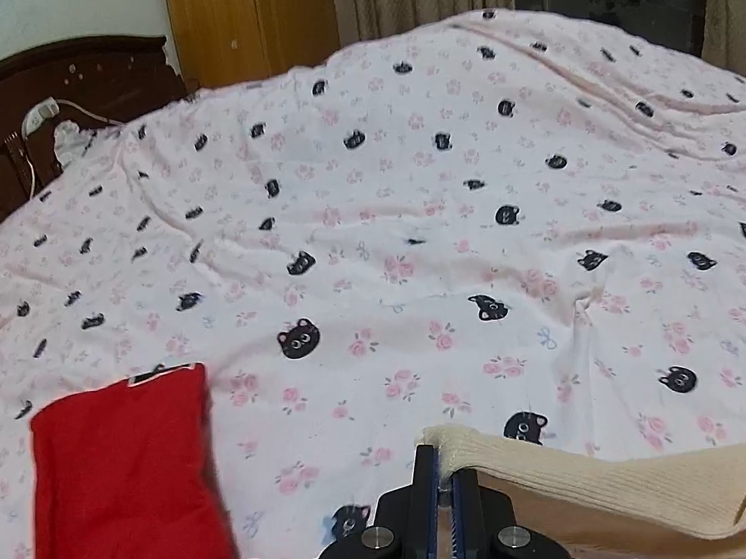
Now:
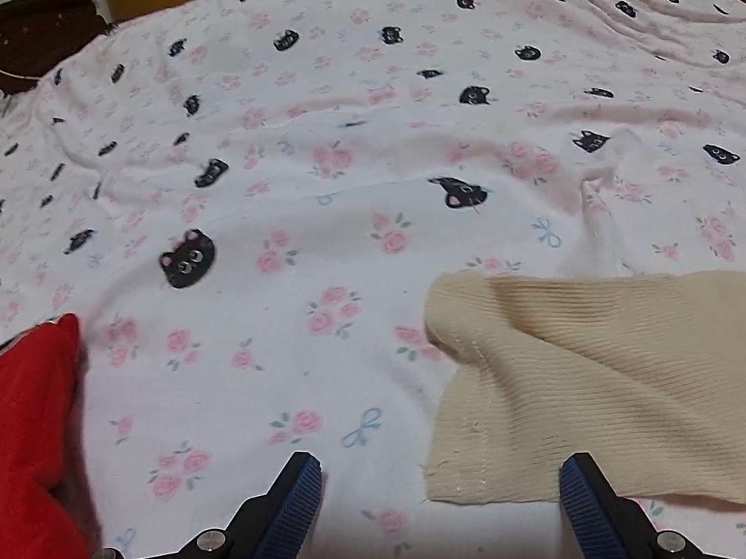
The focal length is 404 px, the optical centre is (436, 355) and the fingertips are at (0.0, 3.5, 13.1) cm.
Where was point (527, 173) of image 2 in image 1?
[537, 293]
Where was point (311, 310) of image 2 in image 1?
[387, 383]
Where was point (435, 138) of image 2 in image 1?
[474, 262]
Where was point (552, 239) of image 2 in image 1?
[550, 343]
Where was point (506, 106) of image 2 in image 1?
[530, 226]
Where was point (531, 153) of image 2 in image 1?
[541, 279]
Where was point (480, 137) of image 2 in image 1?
[506, 263]
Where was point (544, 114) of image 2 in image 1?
[557, 238]
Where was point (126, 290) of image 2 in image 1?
[248, 354]
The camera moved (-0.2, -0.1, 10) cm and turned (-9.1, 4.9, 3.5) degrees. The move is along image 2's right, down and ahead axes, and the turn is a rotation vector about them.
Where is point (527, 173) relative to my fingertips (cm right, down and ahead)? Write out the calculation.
In image 1: (537, 293)
Lens distortion: too large to triangulate
Depth ≈ 20.6 cm
Right of the camera ≈ 5.1 cm
Down from the camera ≈ -10.3 cm
From the fingertips = (right, down, depth) - fingertips = (5.1, -10.3, 20.6) - (0.0, 3.5, 13.1) = (5.1, -13.8, 7.5) cm
Is that point where the fingertips would close? no
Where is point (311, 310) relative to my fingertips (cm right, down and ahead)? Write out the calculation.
In image 1: (387, 383)
Lens distortion: too large to triangulate
Depth ≈ 17.1 cm
Right of the camera ≈ -5.5 cm
Down from the camera ≈ -2.0 cm
From the fingertips = (right, down, depth) - fingertips = (-5.5, -2.0, 17.1) - (0.0, 3.5, 13.1) = (-5.5, -5.5, 4.0) cm
Is that point where the fingertips would close? no
